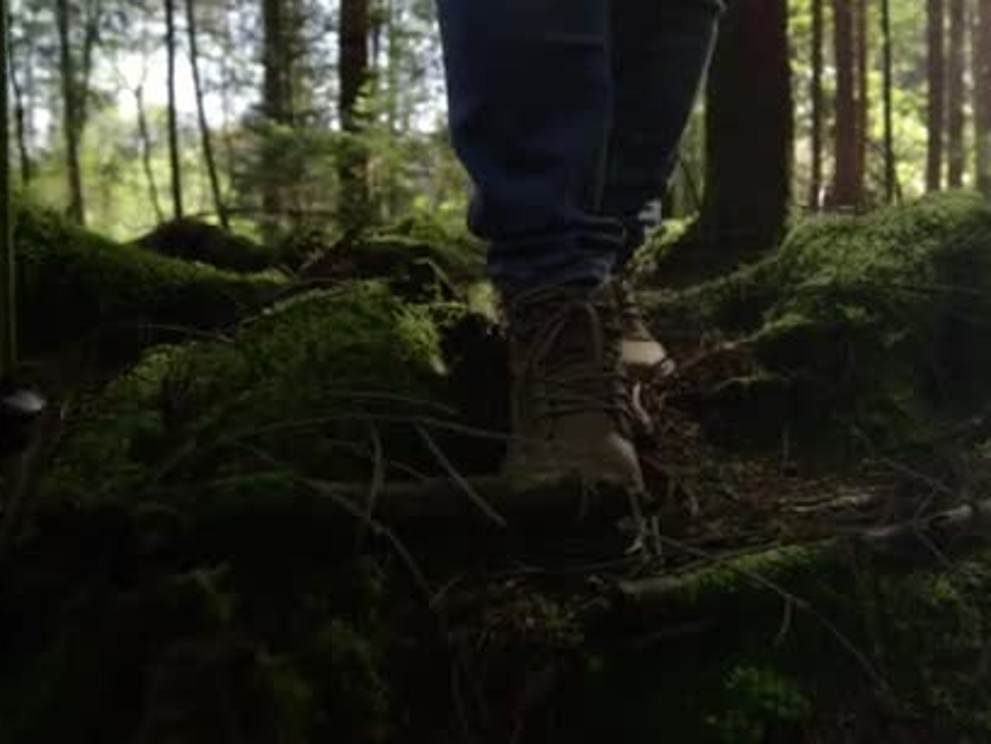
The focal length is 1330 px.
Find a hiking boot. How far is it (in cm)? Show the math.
Pixel: (568, 391)
Endpoints: (553, 287), (585, 483)
Size in pixels = sqrt((585 - 553)^2 + (483 - 287)^2) = 199 px
Physical size ≈ 24.7 cm
Distance from the camera = focal length * physical size / size in pixels = 1330 * 24.7 / 199 = 165.1 cm
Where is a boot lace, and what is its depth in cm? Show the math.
Pixel: (565, 357)
Endpoints: (541, 292), (585, 413)
Size in pixels = sqrt((585 - 541)^2 + (413 - 292)^2) = 129 px
Physical size ≈ 16.3 cm
Distance from the camera = focal length * physical size / size in pixels = 1330 * 16.3 / 129 = 168.1 cm
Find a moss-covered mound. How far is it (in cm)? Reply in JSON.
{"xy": [951, 342], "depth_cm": 216.1}
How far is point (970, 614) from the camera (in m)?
1.448
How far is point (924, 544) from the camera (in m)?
1.511
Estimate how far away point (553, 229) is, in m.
1.715
